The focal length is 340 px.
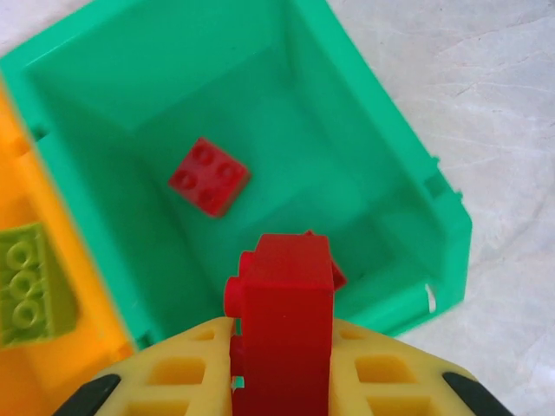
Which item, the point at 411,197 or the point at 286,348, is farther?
the point at 411,197

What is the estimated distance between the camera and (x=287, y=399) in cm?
7.2

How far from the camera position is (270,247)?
8.7cm

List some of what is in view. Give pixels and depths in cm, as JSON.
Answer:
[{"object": "small red lego", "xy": [208, 176], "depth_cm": 17.8}]

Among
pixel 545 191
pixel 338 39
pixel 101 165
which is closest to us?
pixel 338 39

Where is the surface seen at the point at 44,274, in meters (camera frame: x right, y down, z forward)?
(-0.123, 0.035, 0.181)

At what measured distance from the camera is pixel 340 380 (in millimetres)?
62

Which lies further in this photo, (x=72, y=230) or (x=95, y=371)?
(x=95, y=371)

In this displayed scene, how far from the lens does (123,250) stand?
12.4 centimetres

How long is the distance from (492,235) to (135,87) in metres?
0.203

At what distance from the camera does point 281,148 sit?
195 millimetres

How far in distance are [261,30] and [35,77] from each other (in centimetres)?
11.0

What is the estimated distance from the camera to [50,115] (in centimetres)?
13.0

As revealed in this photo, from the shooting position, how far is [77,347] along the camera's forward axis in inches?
7.91

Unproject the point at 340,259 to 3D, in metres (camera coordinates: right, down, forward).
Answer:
(0.037, 0.028, 0.189)

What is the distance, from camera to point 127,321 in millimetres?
119

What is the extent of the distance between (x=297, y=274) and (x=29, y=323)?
18.2 cm

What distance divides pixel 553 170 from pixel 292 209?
0.143m
